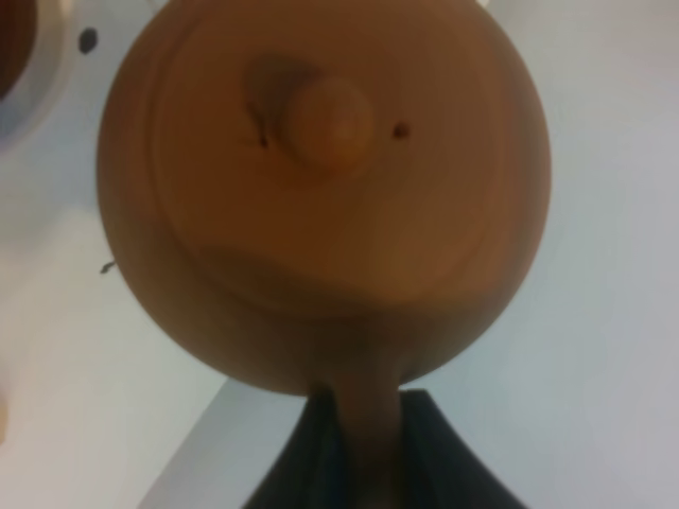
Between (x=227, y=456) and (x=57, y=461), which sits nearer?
(x=57, y=461)

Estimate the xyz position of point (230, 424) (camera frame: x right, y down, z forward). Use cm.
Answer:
(-8.2, 12.8, 49.0)

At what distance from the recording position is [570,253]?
48.5 cm

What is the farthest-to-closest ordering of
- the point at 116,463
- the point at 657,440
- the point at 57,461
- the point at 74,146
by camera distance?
1. the point at 657,440
2. the point at 116,463
3. the point at 57,461
4. the point at 74,146

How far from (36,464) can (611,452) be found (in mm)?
405

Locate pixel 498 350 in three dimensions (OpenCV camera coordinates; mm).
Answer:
(127, 73, 507)

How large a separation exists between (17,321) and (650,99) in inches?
16.39

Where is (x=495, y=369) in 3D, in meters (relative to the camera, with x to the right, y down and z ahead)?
(0.125, 0.089, 0.510)

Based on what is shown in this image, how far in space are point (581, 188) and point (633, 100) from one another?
6.9cm

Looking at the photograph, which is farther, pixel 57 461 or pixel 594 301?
pixel 594 301

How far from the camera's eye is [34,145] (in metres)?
0.20

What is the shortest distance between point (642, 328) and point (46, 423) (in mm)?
401

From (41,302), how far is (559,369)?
38.7 centimetres

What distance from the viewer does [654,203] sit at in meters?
0.46

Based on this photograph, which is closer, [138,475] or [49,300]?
[49,300]

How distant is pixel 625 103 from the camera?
455 millimetres

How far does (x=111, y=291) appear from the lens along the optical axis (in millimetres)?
287

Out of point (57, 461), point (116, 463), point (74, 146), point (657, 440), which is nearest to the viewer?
point (74, 146)

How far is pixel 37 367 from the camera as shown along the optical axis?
0.27 meters

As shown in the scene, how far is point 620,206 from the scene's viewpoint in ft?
1.53

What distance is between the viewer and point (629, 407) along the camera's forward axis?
489 millimetres

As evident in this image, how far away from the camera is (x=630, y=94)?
17.81 inches

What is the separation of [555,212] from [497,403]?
6.21 inches
